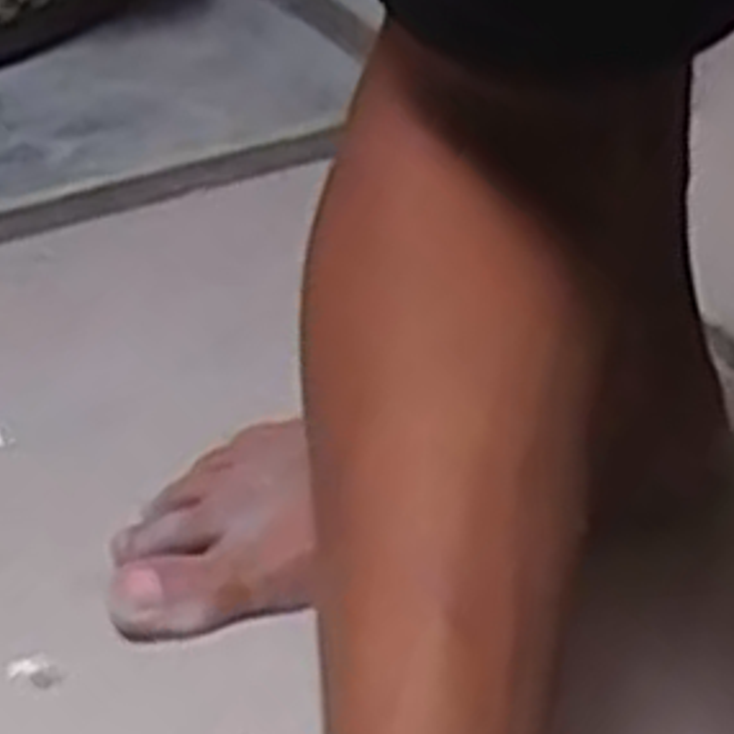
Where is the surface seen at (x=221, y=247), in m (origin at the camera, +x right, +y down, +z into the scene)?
(-0.080, -0.066, 0.859)

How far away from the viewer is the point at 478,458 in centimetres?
37.0

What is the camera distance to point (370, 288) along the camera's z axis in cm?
40.1

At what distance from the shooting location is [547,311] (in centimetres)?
39.5

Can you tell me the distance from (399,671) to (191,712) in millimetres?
236

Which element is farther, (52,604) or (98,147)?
(98,147)

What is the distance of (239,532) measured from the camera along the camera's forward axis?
1.994ft

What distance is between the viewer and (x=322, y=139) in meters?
0.944

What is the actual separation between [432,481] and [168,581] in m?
0.252

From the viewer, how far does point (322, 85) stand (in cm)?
102.9

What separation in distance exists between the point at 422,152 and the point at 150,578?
0.254 meters

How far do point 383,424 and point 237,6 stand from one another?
0.856 metres

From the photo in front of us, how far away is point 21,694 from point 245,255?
33.4 cm

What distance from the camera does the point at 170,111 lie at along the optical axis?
100.5 cm

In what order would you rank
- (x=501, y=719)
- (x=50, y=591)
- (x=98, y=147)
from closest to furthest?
(x=501, y=719), (x=50, y=591), (x=98, y=147)

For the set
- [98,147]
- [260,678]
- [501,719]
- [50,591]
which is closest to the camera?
[501,719]

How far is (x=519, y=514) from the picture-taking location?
373mm

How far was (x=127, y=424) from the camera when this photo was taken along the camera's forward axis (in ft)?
2.422

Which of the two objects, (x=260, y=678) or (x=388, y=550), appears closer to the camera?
(x=388, y=550)

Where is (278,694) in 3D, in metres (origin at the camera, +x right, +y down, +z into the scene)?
(-0.031, 0.115, 0.554)

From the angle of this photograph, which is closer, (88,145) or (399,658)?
(399,658)

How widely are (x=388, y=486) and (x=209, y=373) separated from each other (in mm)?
412

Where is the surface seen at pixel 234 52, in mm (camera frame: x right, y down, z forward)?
(-96, -229, 1129)
